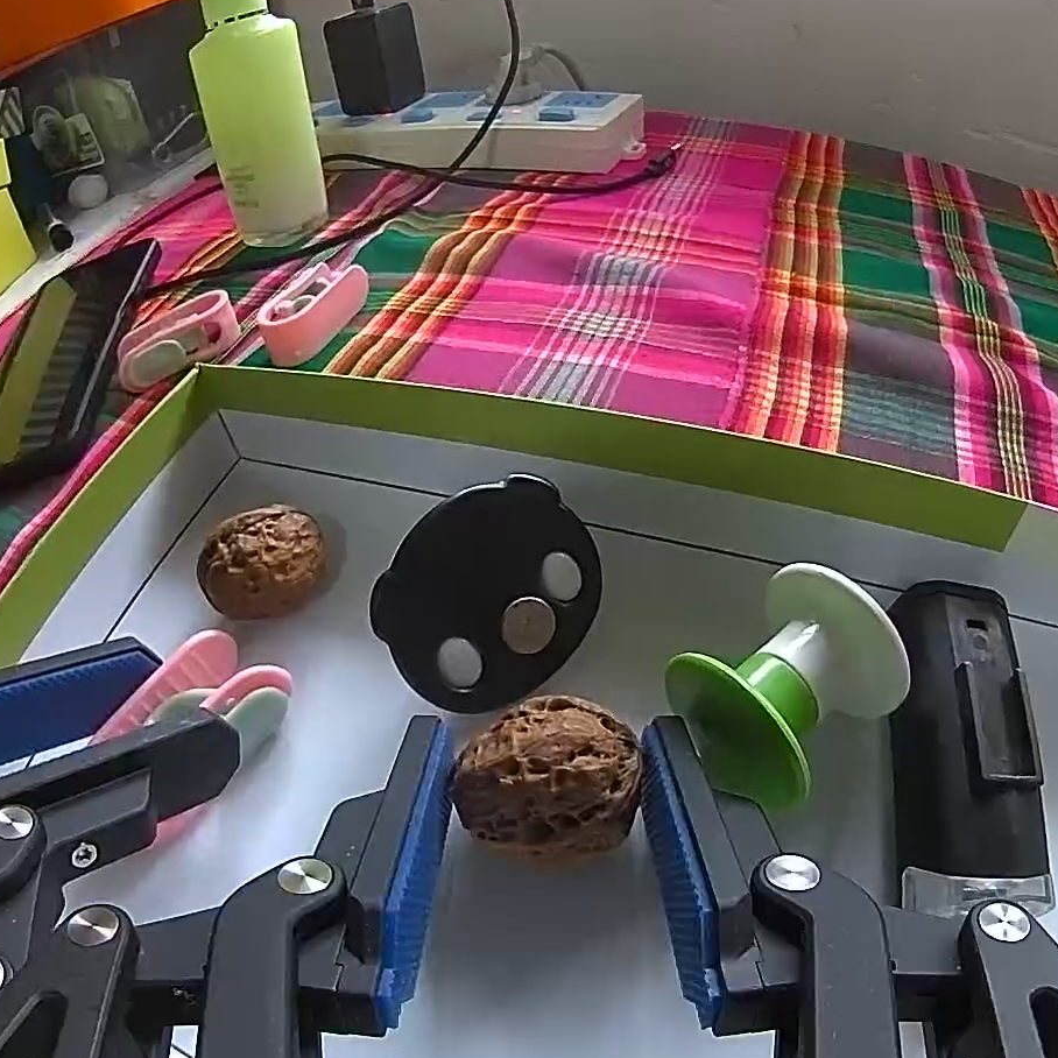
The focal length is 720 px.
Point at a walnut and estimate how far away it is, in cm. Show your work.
Position in the image: (547, 784)
Edges: (455, 777), (640, 777)
Apparent span = 640 − 455 = 185 px
Real span ≈ 2.9 cm
Depth = focal length × real span ÷ apparent span = 720 × 2.9 ÷ 185 = 11.3 cm
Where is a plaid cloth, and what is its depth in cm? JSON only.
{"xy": [832, 295], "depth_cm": 22.8}
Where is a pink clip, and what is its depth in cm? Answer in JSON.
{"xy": [184, 337], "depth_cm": 23.1}
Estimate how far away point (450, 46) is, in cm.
44.7
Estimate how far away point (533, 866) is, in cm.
12.1
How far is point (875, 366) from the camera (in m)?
0.200
